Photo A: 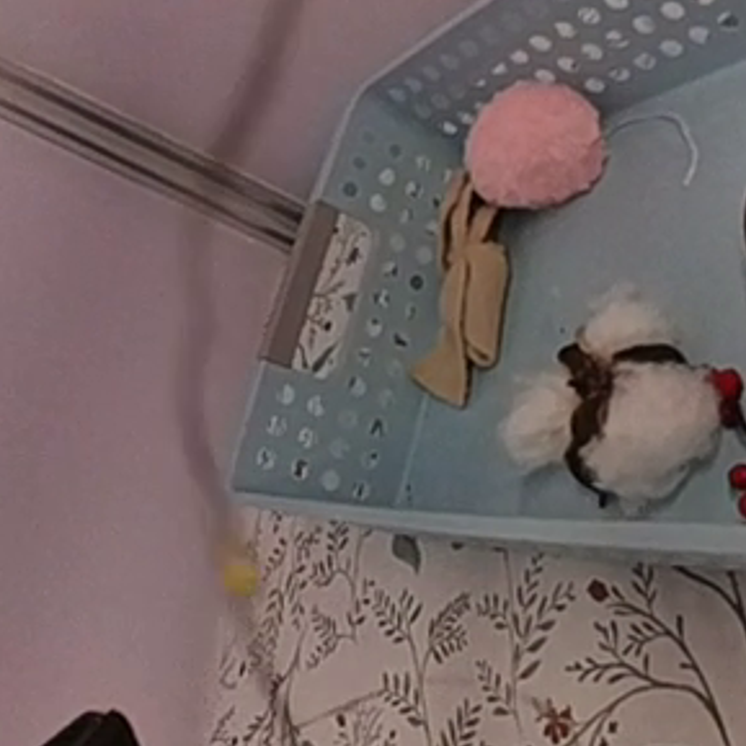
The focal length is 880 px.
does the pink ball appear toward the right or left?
right
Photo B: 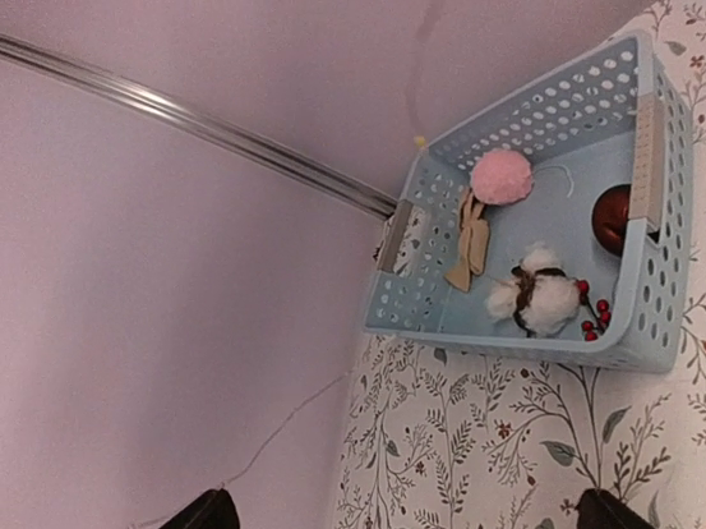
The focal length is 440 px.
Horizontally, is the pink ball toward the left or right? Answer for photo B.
right
